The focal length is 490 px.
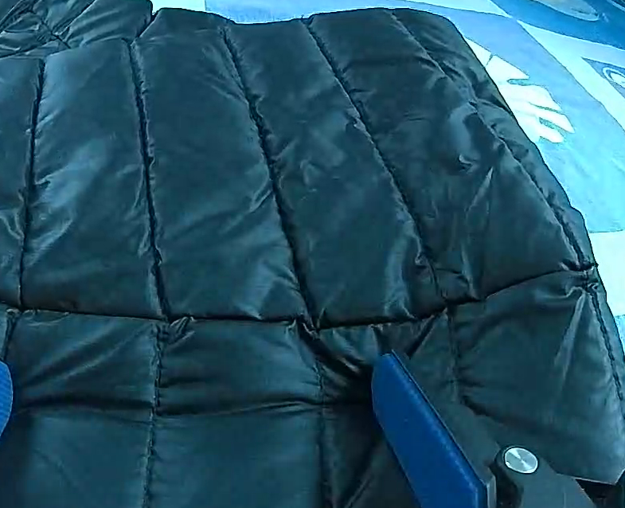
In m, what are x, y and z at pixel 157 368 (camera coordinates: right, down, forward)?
(-0.035, 0.026, 0.106)

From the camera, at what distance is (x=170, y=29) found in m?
0.206

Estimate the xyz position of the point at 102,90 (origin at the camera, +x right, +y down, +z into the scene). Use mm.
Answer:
(-73, -59, 157)

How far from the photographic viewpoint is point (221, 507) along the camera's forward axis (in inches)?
3.50

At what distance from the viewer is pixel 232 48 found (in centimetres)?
18.4

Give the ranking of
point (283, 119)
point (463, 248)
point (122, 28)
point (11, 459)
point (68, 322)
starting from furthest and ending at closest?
point (122, 28) > point (283, 119) > point (463, 248) > point (68, 322) > point (11, 459)

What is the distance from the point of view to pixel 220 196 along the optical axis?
5.42 inches

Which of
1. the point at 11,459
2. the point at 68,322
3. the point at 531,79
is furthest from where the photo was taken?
the point at 531,79

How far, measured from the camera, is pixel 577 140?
0.753ft

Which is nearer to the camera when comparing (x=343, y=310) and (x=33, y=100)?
(x=343, y=310)

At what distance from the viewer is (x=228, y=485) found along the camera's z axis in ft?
0.304

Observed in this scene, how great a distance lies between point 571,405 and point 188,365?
96 mm

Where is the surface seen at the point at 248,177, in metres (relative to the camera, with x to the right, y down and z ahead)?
(-0.019, -0.023, 0.143)

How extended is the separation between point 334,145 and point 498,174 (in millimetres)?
54

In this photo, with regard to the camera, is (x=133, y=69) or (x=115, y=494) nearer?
(x=115, y=494)

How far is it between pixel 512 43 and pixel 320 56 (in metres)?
0.200

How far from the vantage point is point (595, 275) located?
4.98 inches

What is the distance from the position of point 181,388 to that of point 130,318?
0.072 feet

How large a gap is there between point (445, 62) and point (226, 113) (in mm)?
91

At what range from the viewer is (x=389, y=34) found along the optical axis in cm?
19.0

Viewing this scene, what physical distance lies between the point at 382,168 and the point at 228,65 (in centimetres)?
7.4

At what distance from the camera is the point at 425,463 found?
0.286 feet
